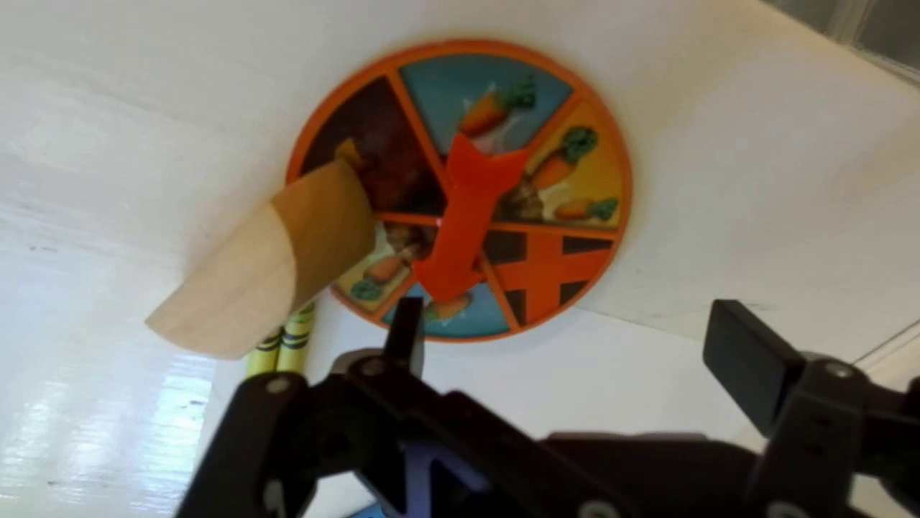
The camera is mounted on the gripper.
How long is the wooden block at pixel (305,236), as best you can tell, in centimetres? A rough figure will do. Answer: 6
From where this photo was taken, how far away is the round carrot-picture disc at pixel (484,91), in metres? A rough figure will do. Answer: 0.13
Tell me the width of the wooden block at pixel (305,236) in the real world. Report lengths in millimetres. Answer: 25
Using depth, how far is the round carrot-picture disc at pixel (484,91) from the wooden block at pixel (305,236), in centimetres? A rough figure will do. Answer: 6
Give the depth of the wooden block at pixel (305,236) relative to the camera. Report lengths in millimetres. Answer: 127
